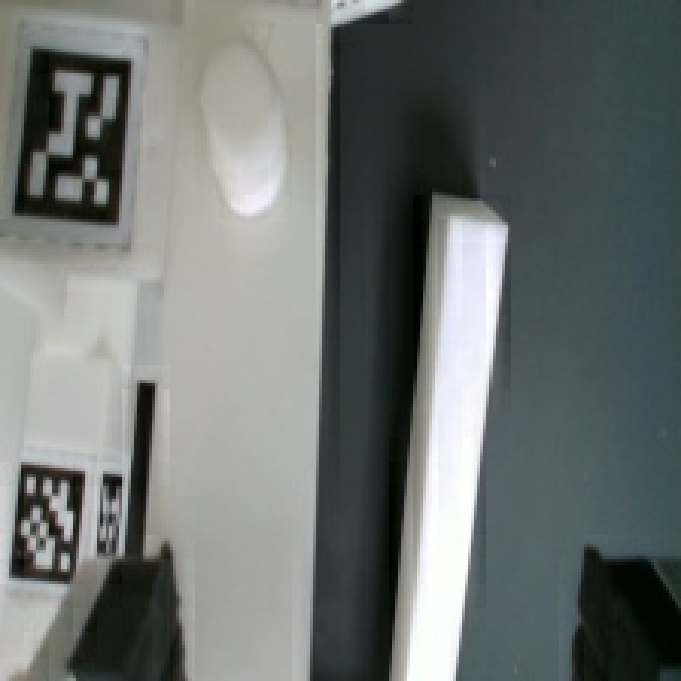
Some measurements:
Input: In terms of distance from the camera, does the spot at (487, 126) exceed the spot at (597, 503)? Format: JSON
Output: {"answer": false}
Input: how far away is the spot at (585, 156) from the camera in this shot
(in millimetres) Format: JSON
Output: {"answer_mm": 191}
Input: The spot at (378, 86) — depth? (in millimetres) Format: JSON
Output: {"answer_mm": 184}
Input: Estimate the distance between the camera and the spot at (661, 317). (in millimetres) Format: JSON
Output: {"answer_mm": 204}
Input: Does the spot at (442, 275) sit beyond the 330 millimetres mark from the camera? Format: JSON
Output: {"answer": false}
